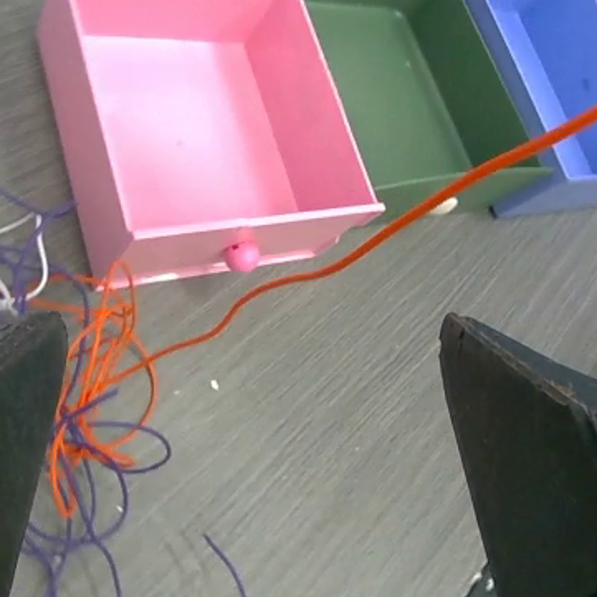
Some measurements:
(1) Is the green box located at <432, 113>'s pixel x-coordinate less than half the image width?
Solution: No
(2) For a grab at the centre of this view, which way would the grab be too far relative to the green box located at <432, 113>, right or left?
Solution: Left
